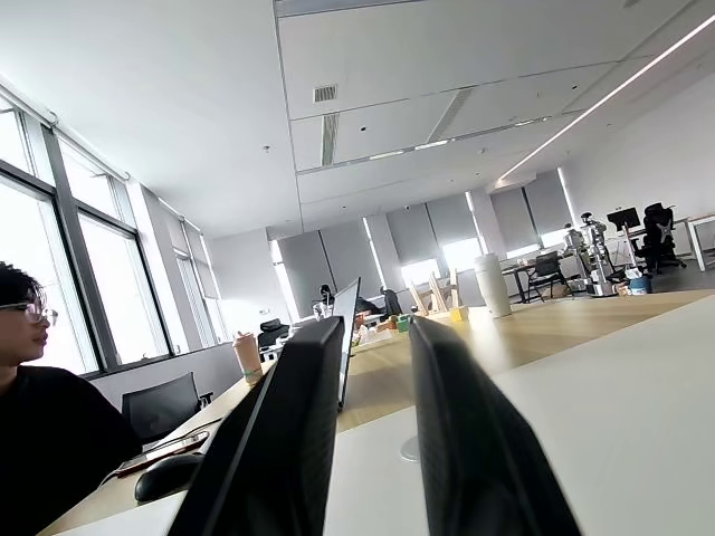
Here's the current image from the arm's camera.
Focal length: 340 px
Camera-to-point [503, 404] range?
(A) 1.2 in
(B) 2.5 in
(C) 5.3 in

B

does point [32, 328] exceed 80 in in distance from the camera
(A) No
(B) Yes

A

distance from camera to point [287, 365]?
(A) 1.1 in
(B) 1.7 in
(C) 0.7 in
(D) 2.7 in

D

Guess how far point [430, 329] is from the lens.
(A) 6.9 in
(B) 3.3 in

B

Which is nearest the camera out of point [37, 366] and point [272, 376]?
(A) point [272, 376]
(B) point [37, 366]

A

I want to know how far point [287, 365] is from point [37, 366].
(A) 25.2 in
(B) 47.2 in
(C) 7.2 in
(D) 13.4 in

B

